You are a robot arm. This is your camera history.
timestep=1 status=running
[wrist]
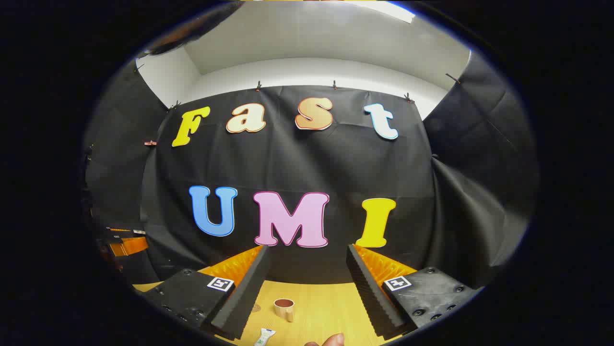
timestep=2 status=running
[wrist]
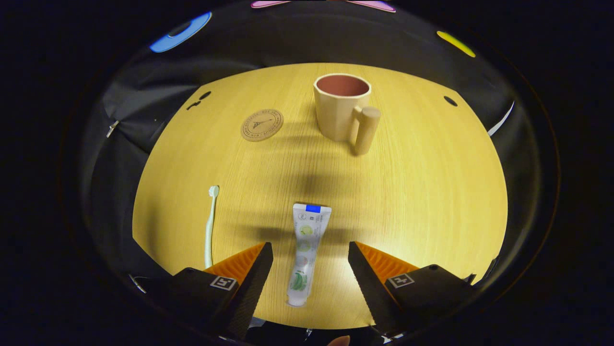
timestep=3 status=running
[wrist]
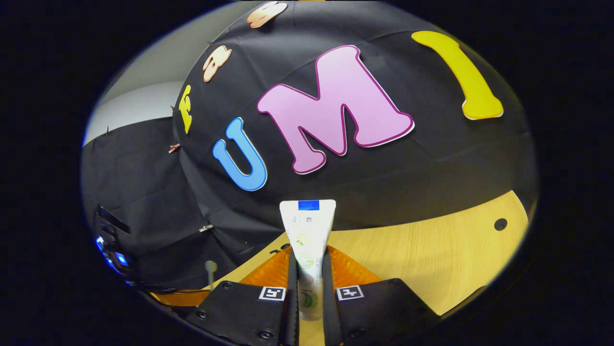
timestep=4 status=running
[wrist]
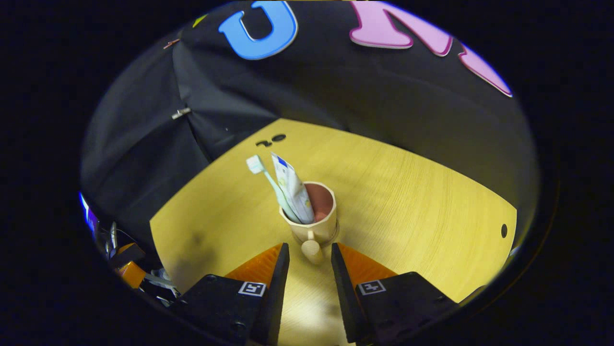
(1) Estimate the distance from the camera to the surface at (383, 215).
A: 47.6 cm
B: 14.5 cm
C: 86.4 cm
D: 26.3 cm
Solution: D: 26.3 cm
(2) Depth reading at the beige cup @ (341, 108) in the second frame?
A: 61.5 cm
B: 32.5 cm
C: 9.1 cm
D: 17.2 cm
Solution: D: 17.2 cm
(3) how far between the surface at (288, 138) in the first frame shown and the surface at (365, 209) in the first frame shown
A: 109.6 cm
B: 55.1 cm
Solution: B: 55.1 cm
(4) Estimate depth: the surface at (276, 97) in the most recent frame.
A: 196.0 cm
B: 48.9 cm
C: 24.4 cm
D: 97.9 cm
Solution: B: 48.9 cm
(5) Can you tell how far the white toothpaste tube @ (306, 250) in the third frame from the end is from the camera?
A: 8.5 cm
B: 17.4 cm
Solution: B: 17.4 cm
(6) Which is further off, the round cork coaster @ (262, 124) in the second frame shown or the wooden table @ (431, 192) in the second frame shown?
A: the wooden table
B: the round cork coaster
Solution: B: the round cork coaster
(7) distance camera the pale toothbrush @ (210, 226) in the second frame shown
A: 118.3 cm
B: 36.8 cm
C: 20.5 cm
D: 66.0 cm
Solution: C: 20.5 cm
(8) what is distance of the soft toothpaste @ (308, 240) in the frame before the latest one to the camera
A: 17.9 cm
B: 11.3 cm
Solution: B: 11.3 cm
